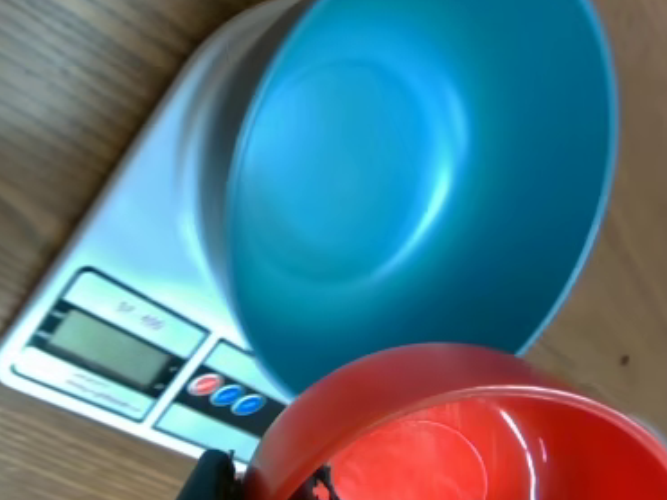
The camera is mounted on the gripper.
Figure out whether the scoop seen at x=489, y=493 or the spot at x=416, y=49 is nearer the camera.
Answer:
the scoop seen at x=489, y=493
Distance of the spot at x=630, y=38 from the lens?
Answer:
about 402 millimeters
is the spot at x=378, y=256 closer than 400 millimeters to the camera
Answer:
yes
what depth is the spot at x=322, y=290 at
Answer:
about 264 millimeters
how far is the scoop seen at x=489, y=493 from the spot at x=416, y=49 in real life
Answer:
about 182 millimeters
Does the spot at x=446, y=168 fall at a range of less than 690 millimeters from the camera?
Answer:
yes
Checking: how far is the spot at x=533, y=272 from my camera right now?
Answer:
about 261 millimeters
